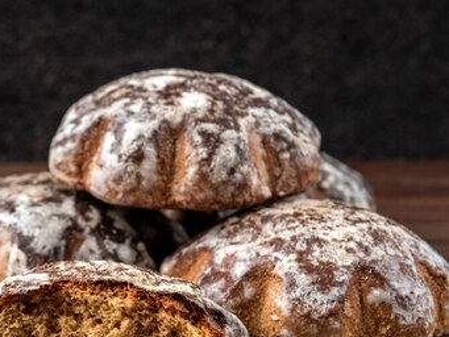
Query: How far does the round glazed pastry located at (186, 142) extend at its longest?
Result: 6.9 centimetres
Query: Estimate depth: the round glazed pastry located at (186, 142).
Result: 45.4 centimetres
